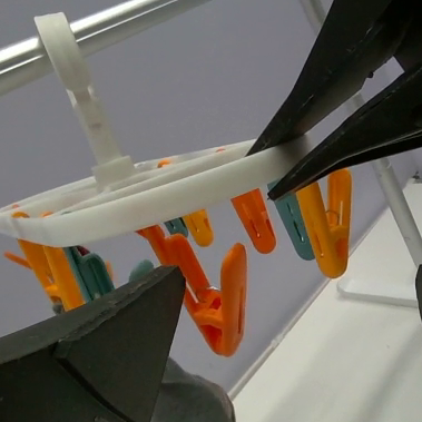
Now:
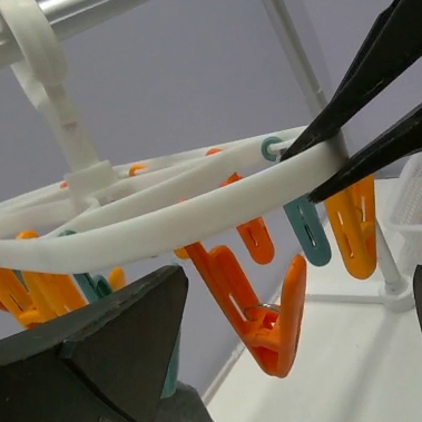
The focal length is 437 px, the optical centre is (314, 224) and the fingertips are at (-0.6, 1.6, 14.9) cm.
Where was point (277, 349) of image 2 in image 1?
[221, 327]
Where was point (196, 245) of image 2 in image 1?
[153, 230]
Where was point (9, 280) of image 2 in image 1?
[41, 253]
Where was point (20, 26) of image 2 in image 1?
[52, 42]
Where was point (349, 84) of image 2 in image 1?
[291, 92]
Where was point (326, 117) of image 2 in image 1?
[273, 125]
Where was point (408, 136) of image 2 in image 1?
[337, 145]
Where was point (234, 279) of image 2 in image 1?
[188, 264]
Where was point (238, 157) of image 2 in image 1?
[230, 156]
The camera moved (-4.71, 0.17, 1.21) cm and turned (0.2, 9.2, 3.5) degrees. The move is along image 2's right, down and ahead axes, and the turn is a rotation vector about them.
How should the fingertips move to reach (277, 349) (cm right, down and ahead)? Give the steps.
Same point in image 1: (221, 327)
Lens distortion: small
Corrected for the turn = (221, 327) rotated by (-0.2, -9.2, -3.5) degrees = (151, 342)
Disparity in x = 151 - 277 = -126 px
Pixels from centre = 151 - 314 = -163 px
Depth = (focal length * move right - pixels from centre * move ahead) / disparity = (437 * (-4.71) - (-163) * 1.21) / (-126) = (-2058.27 - (-197.23)) / (-126) = -1861.04 / (-126) = 14.8 cm
Right of the camera = (x - centre x) * depth / focal length = (277 - 314) * 14.8 / 437 = -1.3 cm
Down from the camera = (y - centre y) * depth / focal length = (349 - 224) * 14.8 / 437 = 4.2 cm
Offset = (right, down, depth) - fingertips = (-1.3, 4.2, 14.8) - (-0.6, 1.6, 14.9) = (-0.7, 2.6, -0.1) cm
Between the fingers? maybe
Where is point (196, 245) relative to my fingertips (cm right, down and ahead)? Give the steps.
Same point in image 1: (153, 230)
Lens distortion: small
Corrected for the turn = (153, 230) rotated by (-0.2, -9.2, -3.5) degrees = (68, 245)
Disparity in x = 68 - 196 = -128 px
Pixels from centre = 68 - 314 = -246 px
Depth = (focal length * move right - pixels from centre * move ahead) / disparity = (437 * (-4.71) - (-246) * 1.21) / (-128) = (-2058.27 - (-297.66)) / (-128) = -1760.61 / (-128) = 13.8 cm
Right of the camera = (x - centre x) * depth / focal length = (196 - 314) * 13.8 / 437 = -3.7 cm
Down from the camera = (y - centre y) * depth / focal length = (245 - 224) * 13.8 / 437 = 0.7 cm
Offset = (right, down, depth) - fingertips = (-3.7, 0.7, 13.8) - (-0.6, 1.6, 14.9) = (-3.1, -0.9, -1.1) cm
Between the fingers? maybe
